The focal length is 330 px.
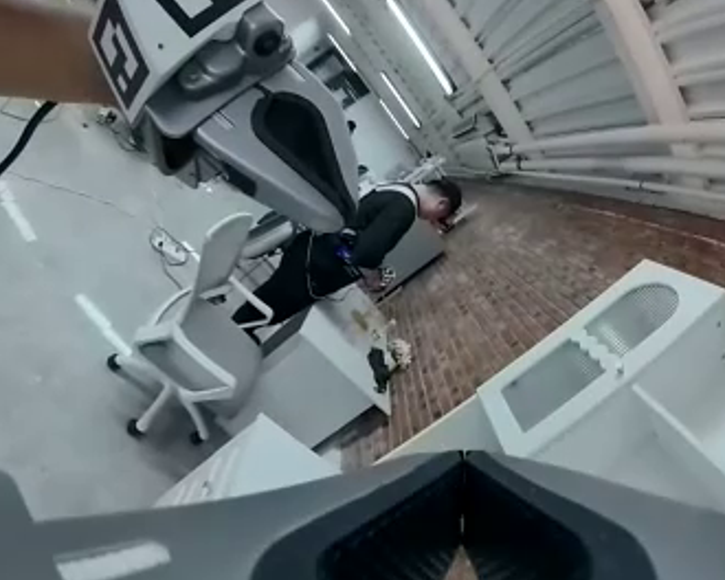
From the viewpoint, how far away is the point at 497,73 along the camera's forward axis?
2665mm

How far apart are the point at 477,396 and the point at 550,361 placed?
23.7 cm

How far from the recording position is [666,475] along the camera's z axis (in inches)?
19.09

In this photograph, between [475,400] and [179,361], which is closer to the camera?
[475,400]

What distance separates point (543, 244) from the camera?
5.953ft

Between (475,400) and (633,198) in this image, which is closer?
(475,400)

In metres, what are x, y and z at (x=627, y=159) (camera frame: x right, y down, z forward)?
(1.307, -0.704, 1.275)

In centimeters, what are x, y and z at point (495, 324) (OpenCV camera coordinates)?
(66.2, 17.6, 158.2)

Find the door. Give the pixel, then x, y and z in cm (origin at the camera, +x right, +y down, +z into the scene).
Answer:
(589, 350), at (53.4, 15.0, 66.2)

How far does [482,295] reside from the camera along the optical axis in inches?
75.29

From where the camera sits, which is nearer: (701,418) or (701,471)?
(701,471)

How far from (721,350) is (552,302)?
88.2 centimetres

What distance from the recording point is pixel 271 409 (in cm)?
163.1

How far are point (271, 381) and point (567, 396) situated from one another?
4.274 feet

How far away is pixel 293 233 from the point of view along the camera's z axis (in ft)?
5.564

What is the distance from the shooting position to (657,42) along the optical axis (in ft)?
3.016

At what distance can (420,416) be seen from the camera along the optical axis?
4.874 feet

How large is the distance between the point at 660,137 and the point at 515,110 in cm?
216.4
